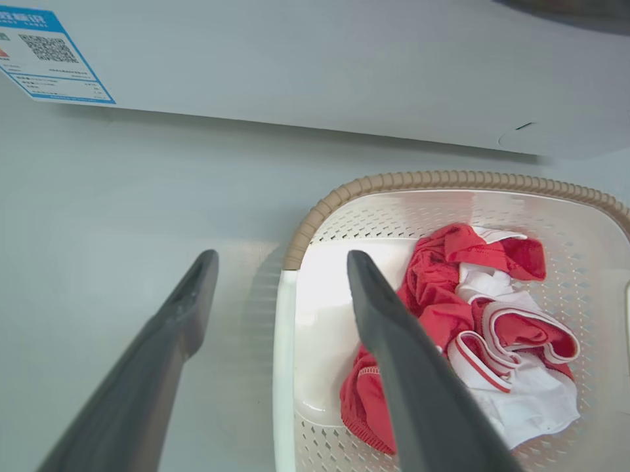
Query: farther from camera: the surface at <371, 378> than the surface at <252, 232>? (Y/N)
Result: N
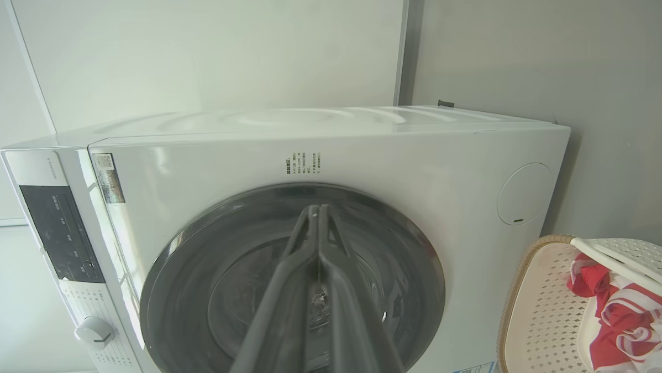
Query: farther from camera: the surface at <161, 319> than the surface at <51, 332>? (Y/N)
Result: N
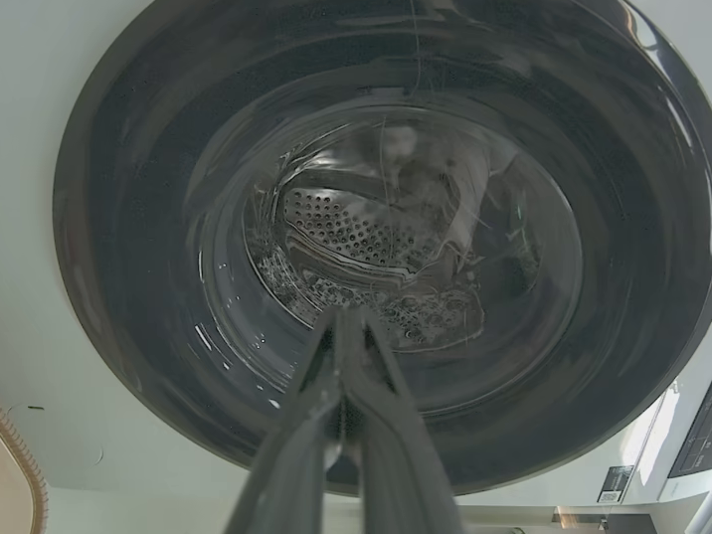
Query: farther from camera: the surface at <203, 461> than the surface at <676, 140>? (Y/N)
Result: Y
